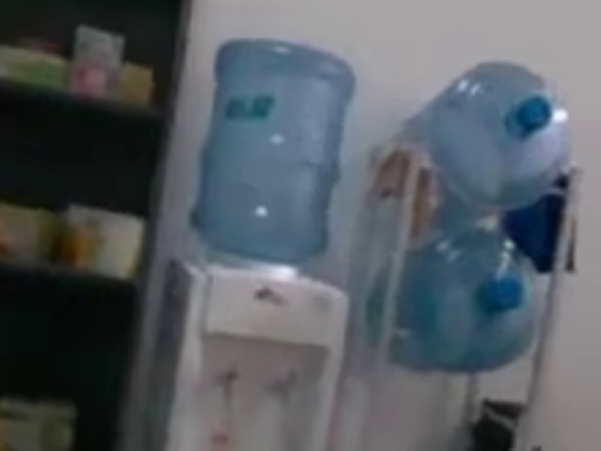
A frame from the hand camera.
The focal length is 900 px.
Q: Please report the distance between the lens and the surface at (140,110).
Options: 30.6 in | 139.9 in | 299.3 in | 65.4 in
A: 65.4 in
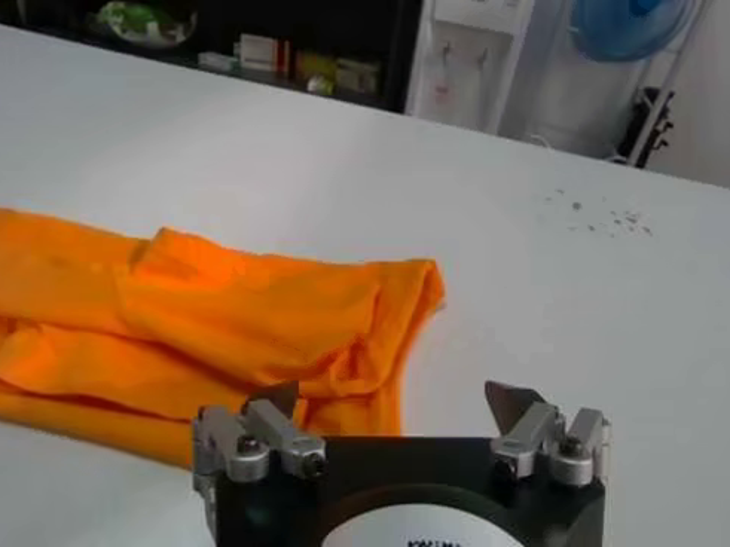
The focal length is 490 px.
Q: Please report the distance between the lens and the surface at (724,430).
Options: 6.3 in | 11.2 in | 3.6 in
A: 11.2 in
